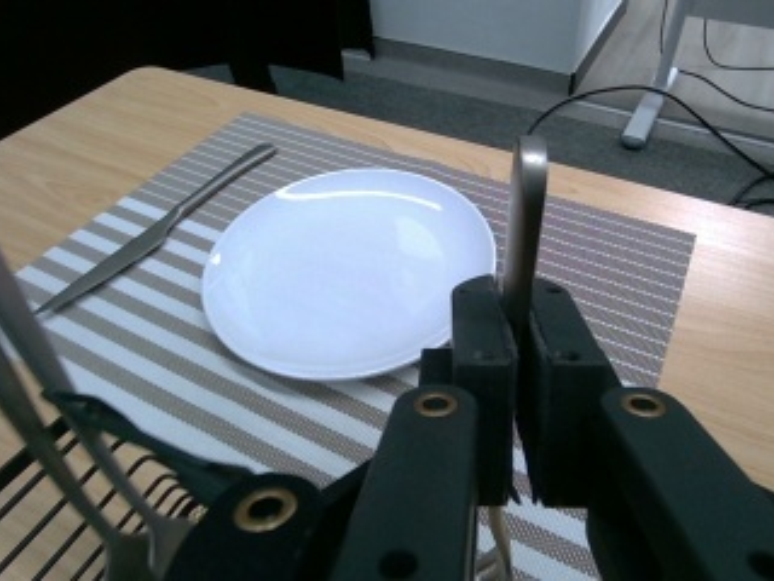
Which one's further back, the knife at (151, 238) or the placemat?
knife
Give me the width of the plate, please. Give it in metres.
0.191
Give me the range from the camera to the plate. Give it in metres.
0.382
